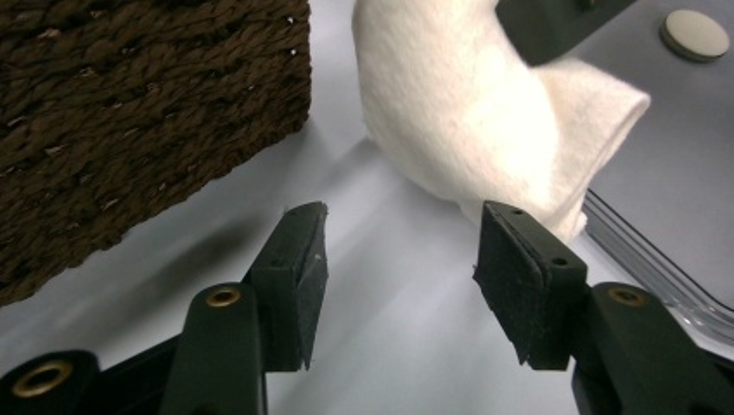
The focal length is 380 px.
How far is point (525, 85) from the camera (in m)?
0.10
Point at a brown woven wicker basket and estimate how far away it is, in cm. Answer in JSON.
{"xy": [154, 87], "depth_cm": 9.5}
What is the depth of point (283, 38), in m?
0.11
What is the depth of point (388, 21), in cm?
9.8
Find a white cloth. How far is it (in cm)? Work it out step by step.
Pixel: (501, 132)
Edge pixels: (354, 29), (591, 178)
Span in pixels = √((591 − 354)² + (178 − 29)²) = 280 px
Real span ≈ 7.7 cm
Depth = focal length × real span ÷ span in pixels = 380 × 7.7 ÷ 280 = 10.4 cm
